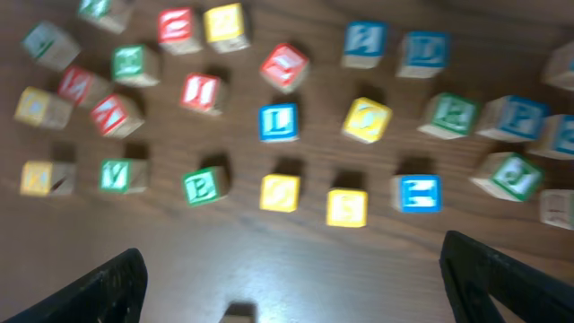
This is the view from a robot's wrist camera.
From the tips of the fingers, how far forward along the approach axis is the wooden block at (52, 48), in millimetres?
Estimated 242 millimetres.

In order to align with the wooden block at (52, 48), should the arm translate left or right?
That's left.

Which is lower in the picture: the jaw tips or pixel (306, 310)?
In the picture, pixel (306, 310) appears lower than the jaw tips.

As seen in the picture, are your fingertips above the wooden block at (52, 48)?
No.

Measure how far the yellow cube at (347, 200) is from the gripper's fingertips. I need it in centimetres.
Estimated at 16 centimetres.

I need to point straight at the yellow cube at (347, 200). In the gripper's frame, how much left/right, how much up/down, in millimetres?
Aligning the claw with the yellow cube at (347, 200) in the gripper frame takes 53 millimetres to the right and 64 millimetres down.

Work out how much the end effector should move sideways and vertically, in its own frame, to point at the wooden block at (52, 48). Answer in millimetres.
It's 239 millimetres to the left and 52 millimetres up in the gripper's frame.

